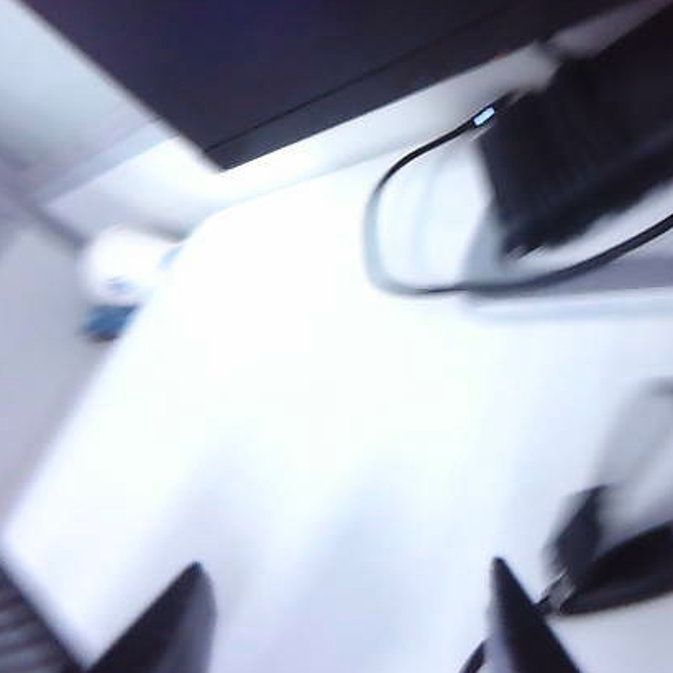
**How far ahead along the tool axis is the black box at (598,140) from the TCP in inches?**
8.3

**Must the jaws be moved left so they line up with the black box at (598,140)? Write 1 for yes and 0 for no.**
0

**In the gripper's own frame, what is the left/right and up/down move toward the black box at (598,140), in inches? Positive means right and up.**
[2.8, -0.8]

